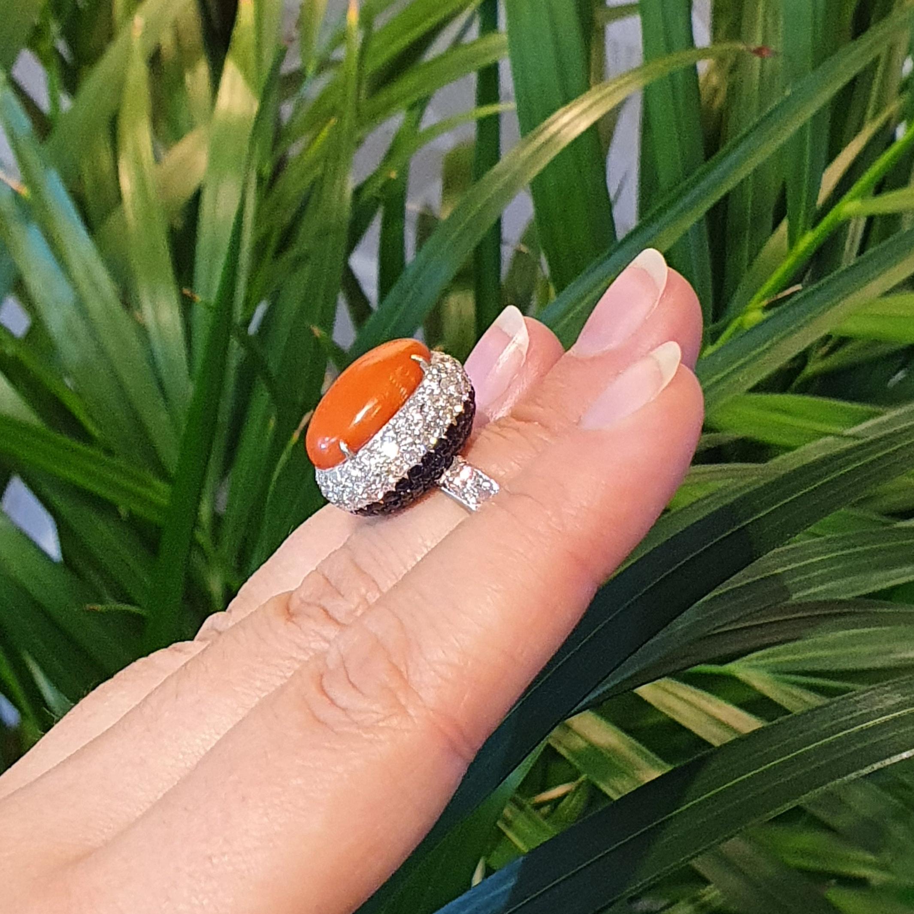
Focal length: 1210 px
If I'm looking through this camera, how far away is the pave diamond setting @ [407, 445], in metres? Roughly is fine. about 0.14m
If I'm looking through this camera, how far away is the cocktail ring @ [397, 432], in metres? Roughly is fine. about 0.14m
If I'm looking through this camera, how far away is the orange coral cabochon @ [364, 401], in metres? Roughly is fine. about 0.14m
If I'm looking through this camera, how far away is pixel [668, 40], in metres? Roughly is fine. about 0.20m
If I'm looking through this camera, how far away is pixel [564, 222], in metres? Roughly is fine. about 0.21m
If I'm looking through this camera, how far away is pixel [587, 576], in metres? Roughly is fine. about 0.12m
